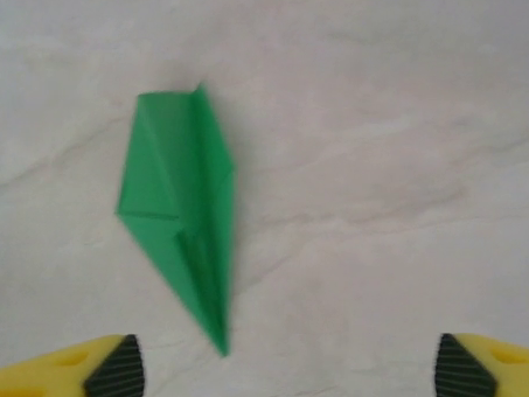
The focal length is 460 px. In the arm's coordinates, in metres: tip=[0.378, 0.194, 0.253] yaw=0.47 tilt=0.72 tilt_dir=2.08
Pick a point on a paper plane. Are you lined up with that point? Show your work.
Paper plane: pixel (185, 214)
Going straight down, the gripper lands at: (298, 323)
Offset right in the picture ~ -0.078 m
Offset up in the picture ~ 0.074 m
Picture right, in the arm's axes = (cos(yaw), sin(yaw)) = (cos(0.47), sin(0.47)) = (0.892, 0.453)
Picture up, in the arm's axes = (-sin(yaw), cos(yaw)) = (-0.453, 0.892)
Move = offset right * picture right + offset up * picture up = -0.078 * (0.892, 0.453) + 0.074 * (-0.453, 0.892) = (-0.103, 0.031) m
Target = tip + move = (0.378, 0.194) + (-0.103, 0.031) = (0.275, 0.225) m
Distance to move = sqrt((-0.103)**2 + 0.031**2) = 0.108 m
Lined up (within 0.02 m)? 0.108 >= 0.02, so no
